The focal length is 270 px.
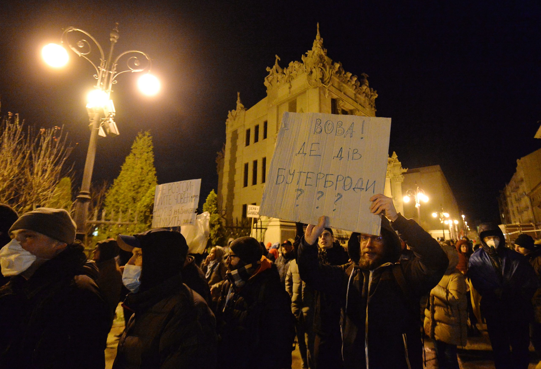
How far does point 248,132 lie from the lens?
26828 millimetres

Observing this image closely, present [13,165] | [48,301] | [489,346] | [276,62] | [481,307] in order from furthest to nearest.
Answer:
1. [276,62]
2. [13,165]
3. [489,346]
4. [481,307]
5. [48,301]

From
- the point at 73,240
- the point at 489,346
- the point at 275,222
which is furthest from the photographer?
the point at 275,222

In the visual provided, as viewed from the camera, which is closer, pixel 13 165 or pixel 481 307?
pixel 481 307

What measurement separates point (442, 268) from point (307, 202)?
112cm

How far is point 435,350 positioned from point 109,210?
54.2ft

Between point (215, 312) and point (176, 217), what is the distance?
8.12ft

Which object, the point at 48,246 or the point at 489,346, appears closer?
the point at 48,246

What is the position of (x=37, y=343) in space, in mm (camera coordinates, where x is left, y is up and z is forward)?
(1591, -1084, 1862)

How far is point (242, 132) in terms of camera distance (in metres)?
27.0

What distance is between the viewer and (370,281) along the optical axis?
91.9 inches

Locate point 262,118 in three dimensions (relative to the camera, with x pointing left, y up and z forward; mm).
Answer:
(745, 6001, 24953)

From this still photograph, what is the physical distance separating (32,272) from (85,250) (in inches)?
340

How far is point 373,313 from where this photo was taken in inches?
86.6

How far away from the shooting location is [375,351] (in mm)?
2127

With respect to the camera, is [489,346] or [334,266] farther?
[489,346]

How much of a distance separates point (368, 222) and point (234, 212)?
23.5 meters

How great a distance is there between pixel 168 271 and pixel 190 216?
10.4 feet

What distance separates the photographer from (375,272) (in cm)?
234

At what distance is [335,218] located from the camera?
2.14 m

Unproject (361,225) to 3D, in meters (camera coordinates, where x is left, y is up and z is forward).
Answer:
(-0.68, -0.31, 2.05)

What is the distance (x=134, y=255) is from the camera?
7.40ft

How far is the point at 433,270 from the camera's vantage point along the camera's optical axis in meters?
2.05
